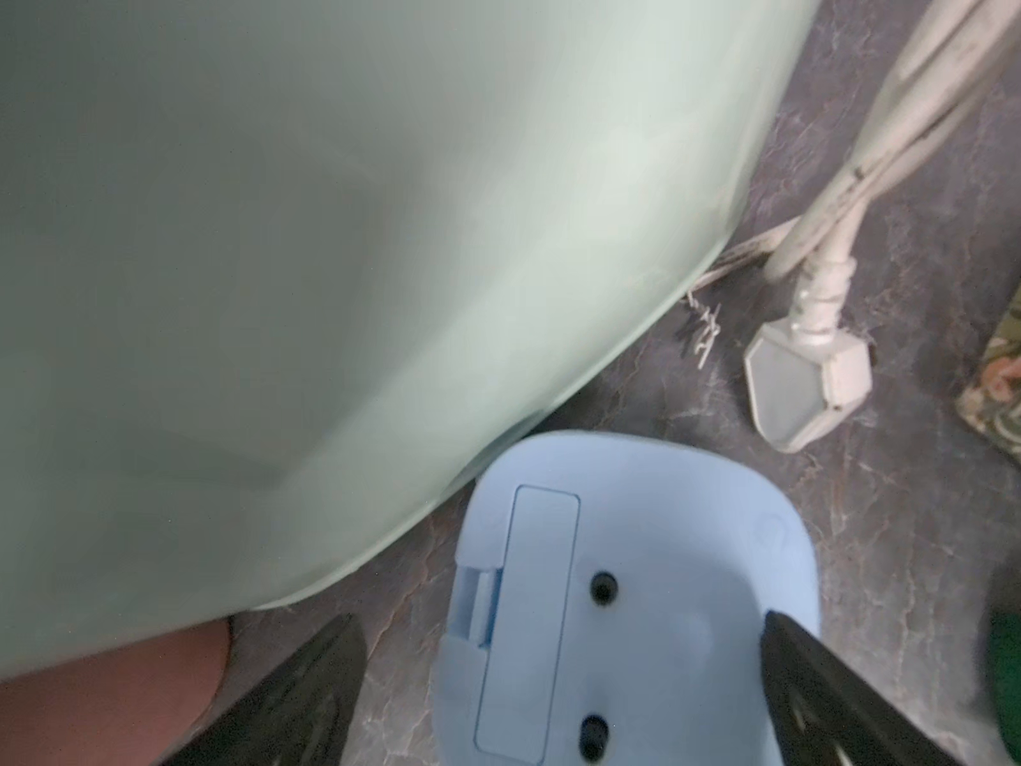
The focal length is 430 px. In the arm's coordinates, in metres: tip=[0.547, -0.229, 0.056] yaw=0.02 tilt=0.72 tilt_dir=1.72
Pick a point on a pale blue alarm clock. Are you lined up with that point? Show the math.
Pale blue alarm clock: at (625, 597)
Spot straight below the gripper: (565, 622)
Offset right in the image: about 0.014 m
Offset up in the image: about 0.005 m
Image right, in the arm's axes = (cos(yaw), sin(yaw)) = (cos(0.02), sin(0.02)) = (1.000, 0.020)
Image up, in the arm's axes = (-sin(yaw), cos(yaw)) = (-0.020, 1.000)
Move = offset right * image right + offset up * image up = 0.014 * (1.000, 0.020) + 0.005 * (-0.020, 1.000) = (0.014, 0.005) m
New position = tip + move = (0.547, -0.229) + (0.014, 0.005) = (0.561, -0.224) m
Distance to move = sqrt(0.014^2 + 0.005^2) = 0.015 m
Lined up (within 0.02 m)? 0.015 < 0.02, so yes
